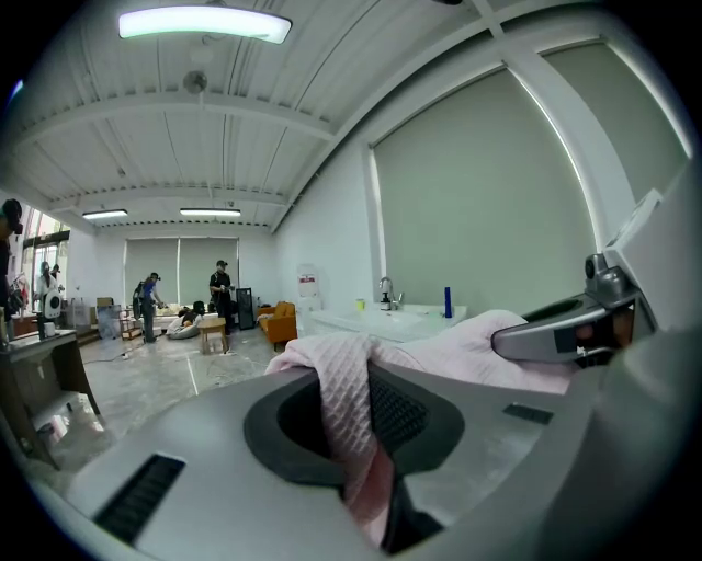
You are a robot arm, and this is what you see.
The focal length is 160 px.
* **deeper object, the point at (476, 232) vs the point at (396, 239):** The point at (396, 239)
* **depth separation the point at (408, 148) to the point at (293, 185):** 5 ft
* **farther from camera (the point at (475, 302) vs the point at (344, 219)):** The point at (344, 219)
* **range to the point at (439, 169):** 3 ft
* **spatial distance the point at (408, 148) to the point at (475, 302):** 5 ft
